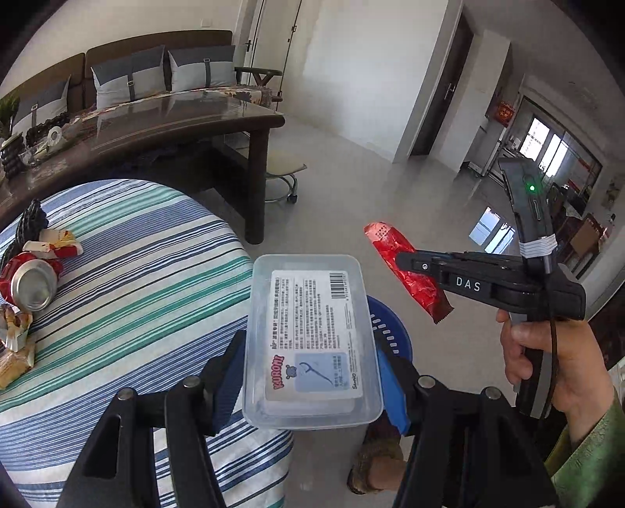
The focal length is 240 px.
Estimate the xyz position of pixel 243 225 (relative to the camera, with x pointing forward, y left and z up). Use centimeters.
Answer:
(95.1, 26.8, 18.3)

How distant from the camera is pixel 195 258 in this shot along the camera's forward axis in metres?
0.233

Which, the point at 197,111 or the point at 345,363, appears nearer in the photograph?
the point at 345,363

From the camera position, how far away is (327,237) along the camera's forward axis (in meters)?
1.027

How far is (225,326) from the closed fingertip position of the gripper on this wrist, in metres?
0.093

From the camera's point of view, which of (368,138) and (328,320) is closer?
(328,320)

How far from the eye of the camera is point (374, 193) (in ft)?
4.692

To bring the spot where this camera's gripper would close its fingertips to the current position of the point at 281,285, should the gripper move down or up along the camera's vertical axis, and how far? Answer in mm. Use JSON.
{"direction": "up", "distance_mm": 27}

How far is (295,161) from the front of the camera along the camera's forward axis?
100.3cm

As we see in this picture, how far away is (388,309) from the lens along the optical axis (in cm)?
50.4

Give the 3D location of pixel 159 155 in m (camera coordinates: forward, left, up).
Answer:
(0.710, 0.566, 0.437)

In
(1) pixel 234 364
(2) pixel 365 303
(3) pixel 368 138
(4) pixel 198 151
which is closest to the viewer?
(1) pixel 234 364

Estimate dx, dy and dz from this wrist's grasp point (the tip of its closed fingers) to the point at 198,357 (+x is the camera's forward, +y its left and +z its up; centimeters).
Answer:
(3.7, 8.7, -3.5)

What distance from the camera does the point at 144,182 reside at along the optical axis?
313 millimetres

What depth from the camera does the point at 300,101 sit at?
2.290 m

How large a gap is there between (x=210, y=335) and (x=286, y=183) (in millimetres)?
1160

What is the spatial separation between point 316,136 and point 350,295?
2.292 metres

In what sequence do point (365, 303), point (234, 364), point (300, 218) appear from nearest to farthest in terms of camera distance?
point (234, 364)
point (365, 303)
point (300, 218)

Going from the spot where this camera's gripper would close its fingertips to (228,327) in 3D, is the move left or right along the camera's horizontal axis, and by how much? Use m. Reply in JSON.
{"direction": "left", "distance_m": 0.067}

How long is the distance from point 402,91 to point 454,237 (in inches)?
53.66

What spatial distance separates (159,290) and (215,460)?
6.21 inches

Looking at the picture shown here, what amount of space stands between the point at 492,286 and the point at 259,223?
0.818 metres

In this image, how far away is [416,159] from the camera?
7.708 feet

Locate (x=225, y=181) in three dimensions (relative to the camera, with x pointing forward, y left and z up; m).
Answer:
(0.851, 0.322, 0.342)

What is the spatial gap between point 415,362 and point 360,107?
2.237 meters

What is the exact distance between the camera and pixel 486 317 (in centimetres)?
92.4

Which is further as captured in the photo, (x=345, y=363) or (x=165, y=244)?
(x=165, y=244)
